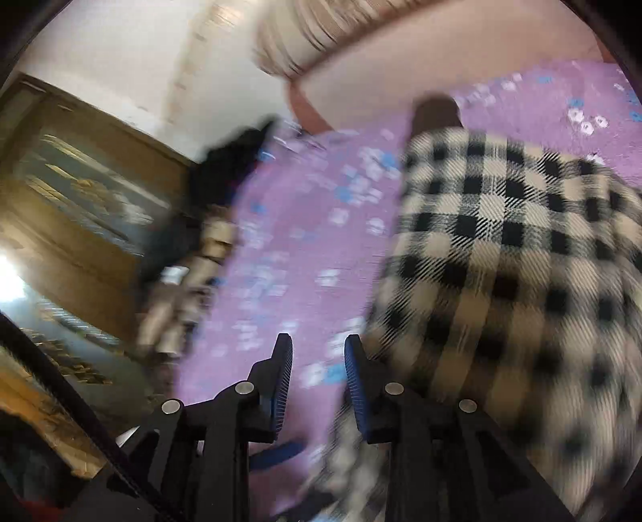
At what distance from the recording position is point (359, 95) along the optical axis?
38.9 centimetres

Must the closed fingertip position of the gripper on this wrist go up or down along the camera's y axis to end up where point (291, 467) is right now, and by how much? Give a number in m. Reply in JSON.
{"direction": "down", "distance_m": 0.150}

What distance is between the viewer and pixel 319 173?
463 millimetres

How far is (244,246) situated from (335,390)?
1.425 ft

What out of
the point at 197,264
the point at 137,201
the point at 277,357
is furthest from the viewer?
the point at 137,201

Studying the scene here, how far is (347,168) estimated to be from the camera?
38.8 centimetres

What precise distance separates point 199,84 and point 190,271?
0.840 meters

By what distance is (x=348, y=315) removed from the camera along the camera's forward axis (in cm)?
24.1

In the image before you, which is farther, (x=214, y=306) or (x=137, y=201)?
(x=137, y=201)

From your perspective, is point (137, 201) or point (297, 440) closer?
point (297, 440)

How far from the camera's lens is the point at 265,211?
56.3 cm

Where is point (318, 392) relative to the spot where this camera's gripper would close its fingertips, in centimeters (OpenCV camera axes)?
(0.0, 7.5, 9.0)

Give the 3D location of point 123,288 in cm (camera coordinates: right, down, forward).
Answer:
(-91.9, 5.9, 90.5)

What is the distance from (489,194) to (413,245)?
6.2cm

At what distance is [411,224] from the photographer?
161mm

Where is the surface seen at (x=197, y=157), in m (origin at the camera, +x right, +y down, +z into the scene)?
(-0.681, -0.673, 1.164)

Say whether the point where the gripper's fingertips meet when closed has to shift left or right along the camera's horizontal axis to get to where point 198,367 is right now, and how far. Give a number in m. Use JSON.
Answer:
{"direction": "left", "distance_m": 0.250}

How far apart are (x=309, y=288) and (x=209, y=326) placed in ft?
1.044

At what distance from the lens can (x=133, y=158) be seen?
936 mm

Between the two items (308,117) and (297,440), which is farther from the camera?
(308,117)

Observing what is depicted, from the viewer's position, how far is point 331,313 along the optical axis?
260mm

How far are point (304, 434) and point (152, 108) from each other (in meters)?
1.522

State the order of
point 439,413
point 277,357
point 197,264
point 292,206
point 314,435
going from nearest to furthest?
1. point 439,413
2. point 277,357
3. point 314,435
4. point 292,206
5. point 197,264

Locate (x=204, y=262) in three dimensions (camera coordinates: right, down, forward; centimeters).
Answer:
(-28.4, -3.3, 57.5)

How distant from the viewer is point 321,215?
375 millimetres

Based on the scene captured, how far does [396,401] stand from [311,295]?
0.236 meters

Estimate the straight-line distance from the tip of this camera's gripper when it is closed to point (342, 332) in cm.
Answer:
11.1
